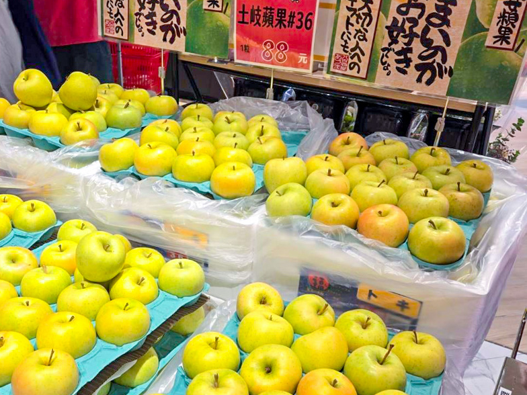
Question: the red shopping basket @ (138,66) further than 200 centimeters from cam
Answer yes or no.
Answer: Yes.

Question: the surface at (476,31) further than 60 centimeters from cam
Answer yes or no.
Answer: Yes.

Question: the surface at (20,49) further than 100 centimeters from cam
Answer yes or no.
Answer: Yes.

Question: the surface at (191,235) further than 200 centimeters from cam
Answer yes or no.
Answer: No.

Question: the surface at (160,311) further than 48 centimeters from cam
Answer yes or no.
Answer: Yes.

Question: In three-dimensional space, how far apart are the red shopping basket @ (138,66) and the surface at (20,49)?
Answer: 17.3 inches.

